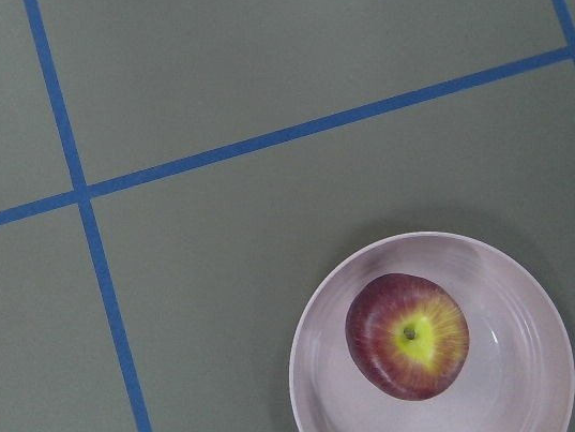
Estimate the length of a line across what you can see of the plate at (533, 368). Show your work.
True span ~ 19.1 cm
Edges: (296, 332), (565, 332)
Apparent span = 565 - 296 = 269 px
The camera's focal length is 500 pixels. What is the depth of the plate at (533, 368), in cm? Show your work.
Distance = focal length * true span / apparent span = 500 * 19.1 / 269 = 35.5 cm
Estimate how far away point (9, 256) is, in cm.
37.8
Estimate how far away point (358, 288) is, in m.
0.37
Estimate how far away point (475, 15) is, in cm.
39.5
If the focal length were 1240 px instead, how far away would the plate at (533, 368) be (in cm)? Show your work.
Distance = focal length * true span / apparent span = 1240 * 19.1 / 269 = 88.0 cm
